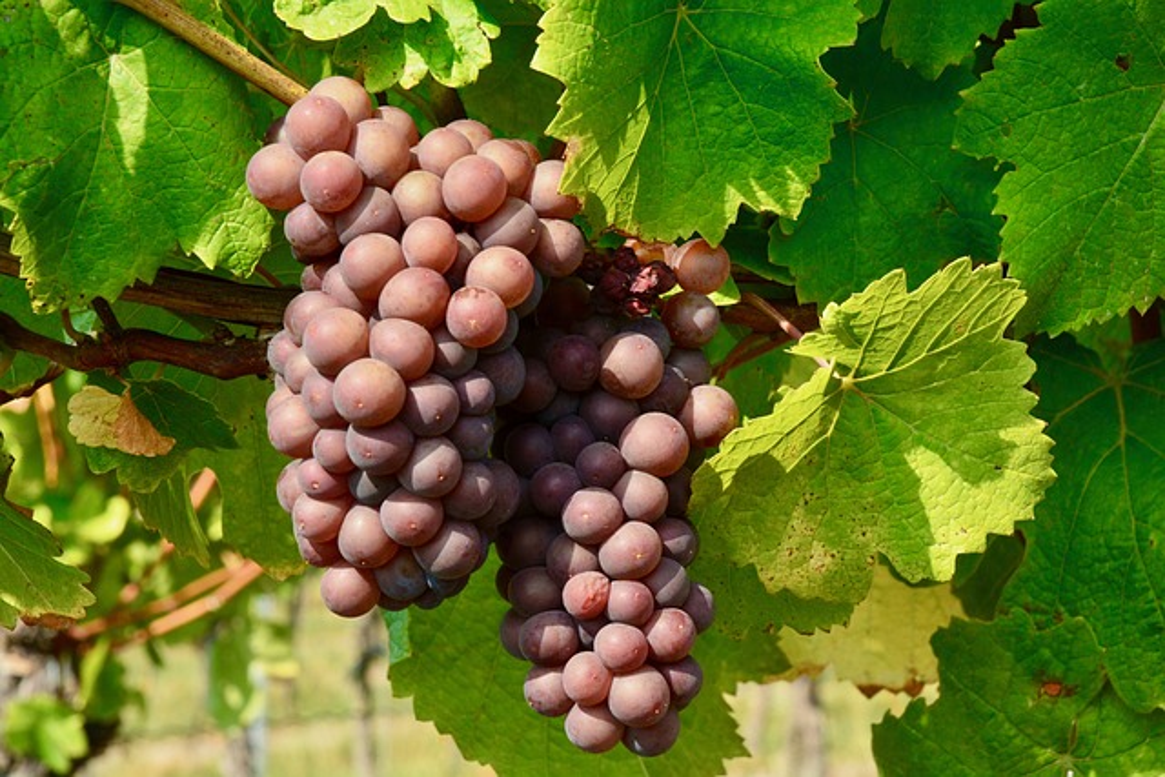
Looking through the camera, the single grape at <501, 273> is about 0.490 metres away.
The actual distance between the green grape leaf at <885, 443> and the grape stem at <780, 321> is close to 0.045 metres.
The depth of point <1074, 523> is 0.617 metres.
